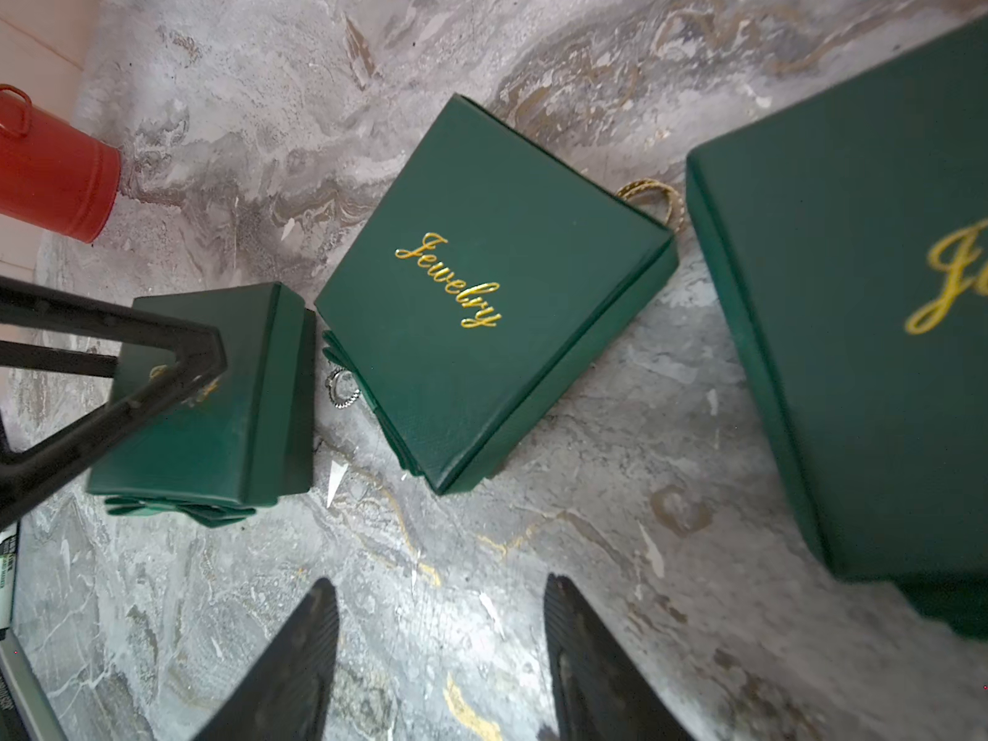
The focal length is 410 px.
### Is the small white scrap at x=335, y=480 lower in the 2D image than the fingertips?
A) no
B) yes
A)

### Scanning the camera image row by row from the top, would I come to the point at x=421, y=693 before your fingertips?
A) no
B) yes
A)

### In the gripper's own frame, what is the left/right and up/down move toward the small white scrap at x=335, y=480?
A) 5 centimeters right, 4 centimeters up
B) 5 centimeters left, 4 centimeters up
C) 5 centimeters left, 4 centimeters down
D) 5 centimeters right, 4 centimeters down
C)

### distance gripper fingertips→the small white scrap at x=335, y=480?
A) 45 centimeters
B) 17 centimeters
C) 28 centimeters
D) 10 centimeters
D)

